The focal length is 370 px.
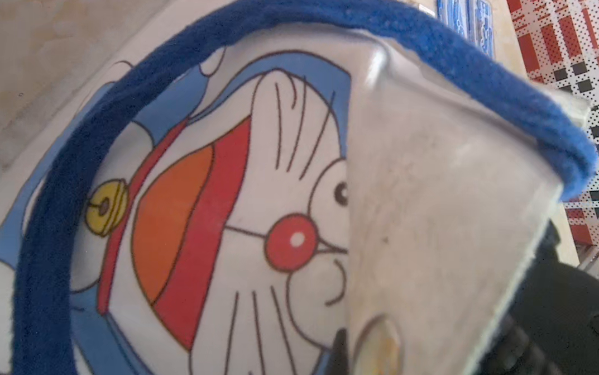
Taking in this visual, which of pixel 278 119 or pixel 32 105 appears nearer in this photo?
pixel 278 119

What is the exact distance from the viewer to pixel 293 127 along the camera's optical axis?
0.130 meters

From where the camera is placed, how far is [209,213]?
0.468 ft

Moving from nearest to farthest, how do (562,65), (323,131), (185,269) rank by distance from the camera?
(323,131) < (185,269) < (562,65)

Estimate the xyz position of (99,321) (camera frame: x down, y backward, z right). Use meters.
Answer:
(0.045, -0.160, -0.072)

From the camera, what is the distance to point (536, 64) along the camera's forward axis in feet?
2.119

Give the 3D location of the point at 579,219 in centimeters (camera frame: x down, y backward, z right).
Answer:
(6.1, -67.5, 55.1)

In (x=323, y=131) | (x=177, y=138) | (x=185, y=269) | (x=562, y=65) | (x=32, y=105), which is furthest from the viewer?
(x=562, y=65)

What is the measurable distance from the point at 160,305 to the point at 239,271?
3.5 cm

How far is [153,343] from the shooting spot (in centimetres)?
14.4

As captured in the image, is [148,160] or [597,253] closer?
[148,160]

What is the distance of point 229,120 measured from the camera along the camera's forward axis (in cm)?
14.9

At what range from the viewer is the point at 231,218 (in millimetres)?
136

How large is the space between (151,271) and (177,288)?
0.015m

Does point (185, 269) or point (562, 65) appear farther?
point (562, 65)

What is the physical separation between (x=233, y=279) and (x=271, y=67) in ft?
0.233

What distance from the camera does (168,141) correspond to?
0.166 meters

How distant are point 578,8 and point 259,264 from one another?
72.5cm

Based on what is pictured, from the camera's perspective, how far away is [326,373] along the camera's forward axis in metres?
0.081

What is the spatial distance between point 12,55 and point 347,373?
1.037ft

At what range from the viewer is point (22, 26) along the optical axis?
0.287 m

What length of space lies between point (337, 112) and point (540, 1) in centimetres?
71.3

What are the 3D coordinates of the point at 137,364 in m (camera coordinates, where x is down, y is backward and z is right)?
(0.055, -0.146, -0.053)
